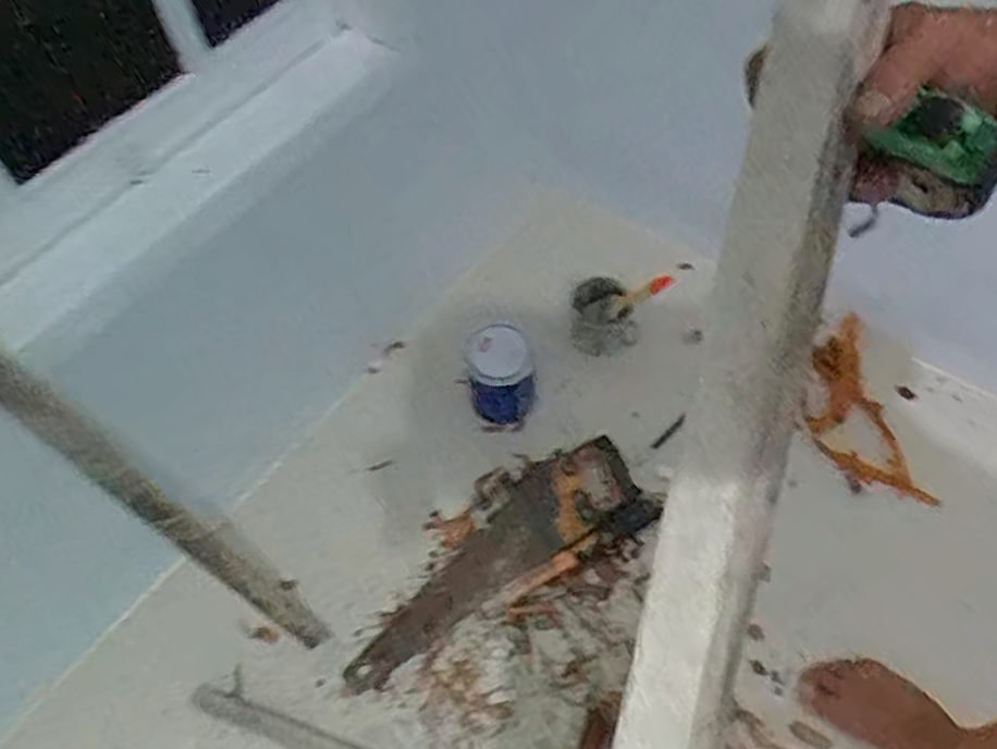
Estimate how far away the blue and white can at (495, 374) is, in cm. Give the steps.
Edges: (499, 321), (512, 428)
True size ≈ 16.2 cm
Size in the image = √((512 - 499)² + (428 - 321)²) = 108 px
Focal length ≈ 810 px
Distance from the camera = focal length × true size / size in the image = 810 × 16.2 / 108 = 121.5 cm
